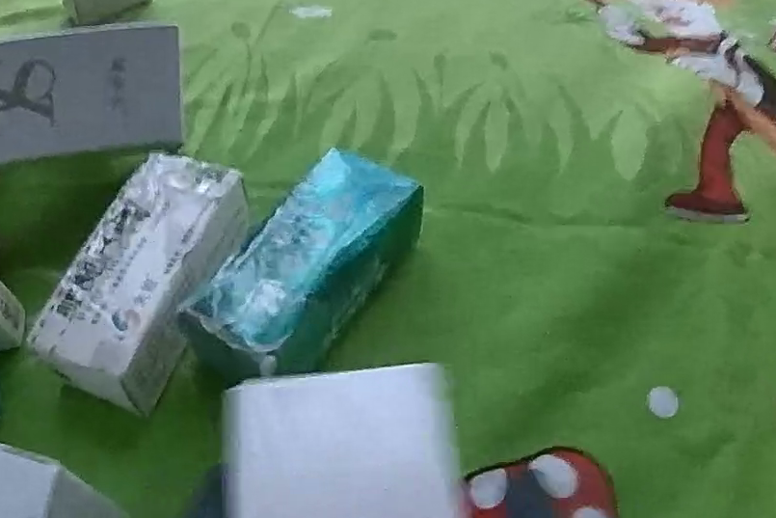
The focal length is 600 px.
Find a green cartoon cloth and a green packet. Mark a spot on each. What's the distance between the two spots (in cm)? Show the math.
Green cartoon cloth: at (744, 268), depth: about 18.0 cm
Green packet: at (279, 303), depth: about 13.9 cm
Gap in the image plane: about 15.3 cm
Depth gap = 18.0 - 13.9 = 4.1 cm
Total distance = sqrt(gap in the image plane^2 + depth gap^2) = sqrt(15.3^2 + 4.1^2) = 15.8 cm
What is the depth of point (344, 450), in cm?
10.4
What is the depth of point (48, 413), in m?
0.150
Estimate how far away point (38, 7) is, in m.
0.285
